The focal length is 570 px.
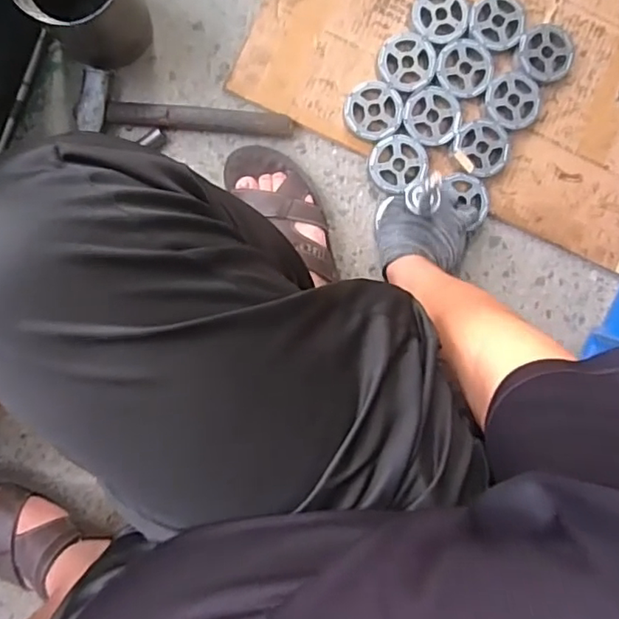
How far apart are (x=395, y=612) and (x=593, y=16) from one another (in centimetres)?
82.0

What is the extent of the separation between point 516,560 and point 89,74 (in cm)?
70.0

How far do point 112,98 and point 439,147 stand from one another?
0.444m

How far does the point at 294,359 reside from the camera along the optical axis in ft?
1.131

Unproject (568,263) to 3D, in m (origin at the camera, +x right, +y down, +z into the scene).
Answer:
(0.364, -0.075, 0.807)

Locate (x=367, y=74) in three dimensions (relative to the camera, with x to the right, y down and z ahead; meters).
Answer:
(0.079, -0.324, 0.728)

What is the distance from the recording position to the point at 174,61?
71.4 cm

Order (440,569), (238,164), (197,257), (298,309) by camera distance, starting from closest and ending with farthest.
(440,569), (197,257), (298,309), (238,164)

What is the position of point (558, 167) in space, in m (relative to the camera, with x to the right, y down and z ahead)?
(0.345, -0.204, 0.771)

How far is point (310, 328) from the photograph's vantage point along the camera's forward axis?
1.183 ft

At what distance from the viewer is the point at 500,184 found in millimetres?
770

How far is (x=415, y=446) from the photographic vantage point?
37.4 cm

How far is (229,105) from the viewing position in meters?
0.727

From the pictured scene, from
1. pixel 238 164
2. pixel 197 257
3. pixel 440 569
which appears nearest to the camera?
pixel 440 569

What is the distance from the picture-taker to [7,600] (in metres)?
0.819

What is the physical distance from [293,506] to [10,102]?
0.632 m

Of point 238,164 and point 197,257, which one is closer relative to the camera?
point 197,257

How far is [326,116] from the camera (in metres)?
0.735

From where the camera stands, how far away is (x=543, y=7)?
0.735 metres

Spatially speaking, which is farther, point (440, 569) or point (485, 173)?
point (485, 173)

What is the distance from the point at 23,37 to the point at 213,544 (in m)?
0.642

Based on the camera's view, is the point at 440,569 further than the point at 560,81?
No

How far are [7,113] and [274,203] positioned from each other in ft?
1.191
